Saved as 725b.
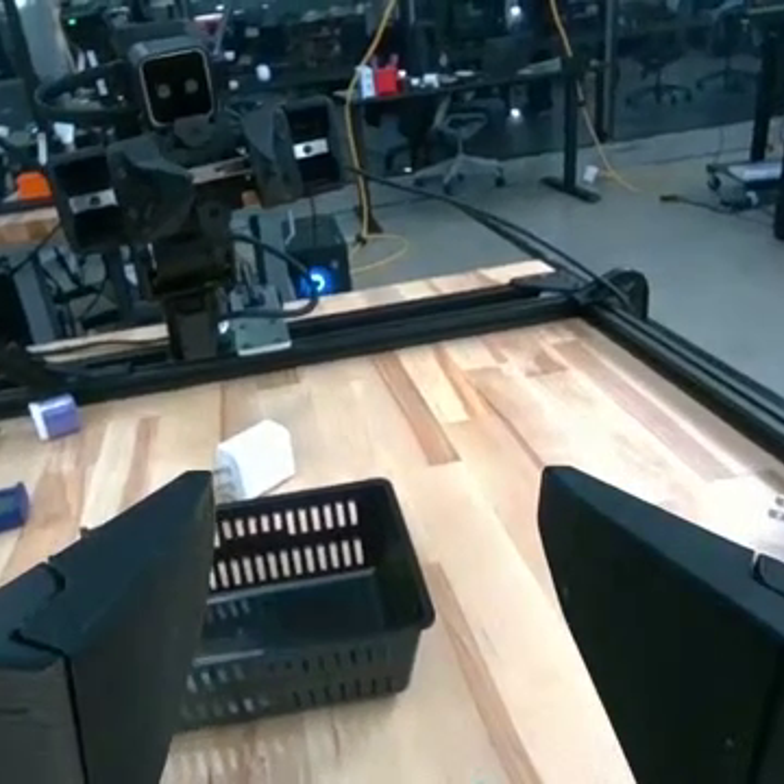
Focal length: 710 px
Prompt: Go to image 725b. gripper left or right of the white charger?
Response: right

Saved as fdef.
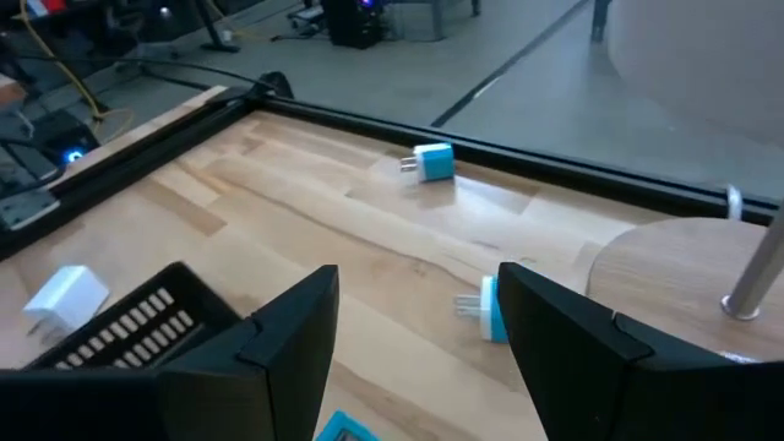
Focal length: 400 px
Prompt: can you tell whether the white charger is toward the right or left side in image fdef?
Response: left

